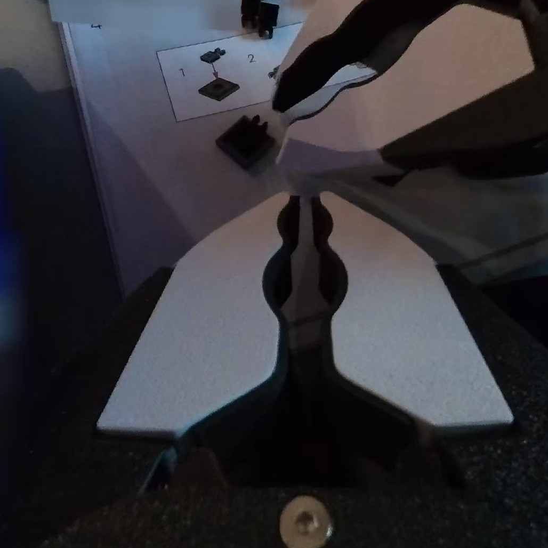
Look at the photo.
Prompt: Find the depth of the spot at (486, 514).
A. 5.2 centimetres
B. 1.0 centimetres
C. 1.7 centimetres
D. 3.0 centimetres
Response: A.

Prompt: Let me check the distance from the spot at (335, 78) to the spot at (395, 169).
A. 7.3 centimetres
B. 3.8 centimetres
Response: A.

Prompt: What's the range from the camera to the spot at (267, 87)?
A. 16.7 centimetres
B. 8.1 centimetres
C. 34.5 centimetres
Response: A.

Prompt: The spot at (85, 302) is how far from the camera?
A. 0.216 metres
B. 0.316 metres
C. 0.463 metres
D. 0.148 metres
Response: D.

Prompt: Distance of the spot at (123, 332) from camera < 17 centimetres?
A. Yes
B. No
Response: A.

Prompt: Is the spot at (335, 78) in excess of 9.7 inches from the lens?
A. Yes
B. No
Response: B.

